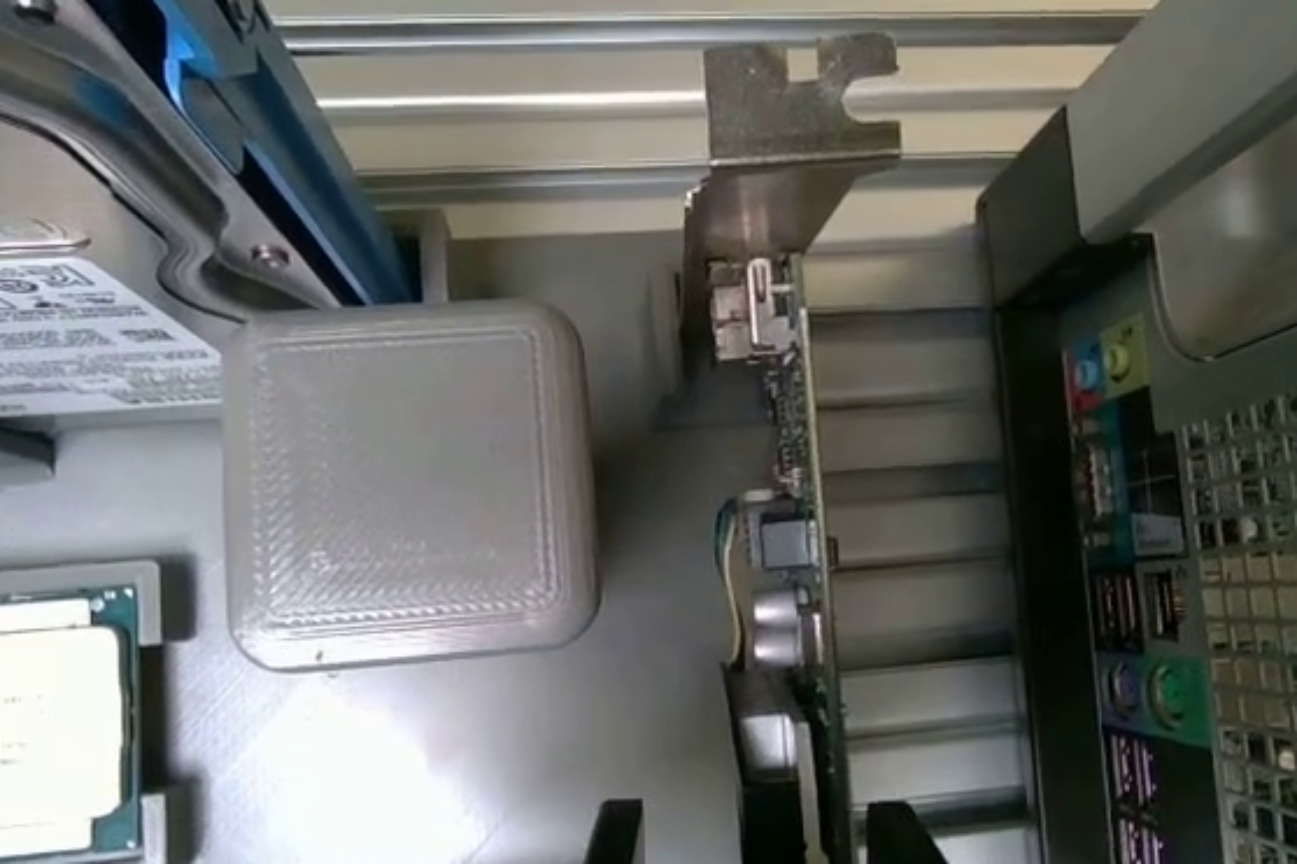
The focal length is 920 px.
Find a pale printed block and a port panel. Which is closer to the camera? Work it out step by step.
Pale printed block: pixel (413, 476), depth ≈ 6.9 cm
Port panel: pixel (1123, 615), depth ≈ 19.3 cm
Depths: 6.9 < 19.3
Closer: pale printed block
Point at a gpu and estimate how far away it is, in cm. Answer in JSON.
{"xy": [790, 615], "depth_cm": 13.5}
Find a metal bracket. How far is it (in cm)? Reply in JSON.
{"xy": [790, 136], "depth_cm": 8.9}
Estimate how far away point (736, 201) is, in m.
0.10
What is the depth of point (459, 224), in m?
0.22
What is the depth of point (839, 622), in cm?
21.9
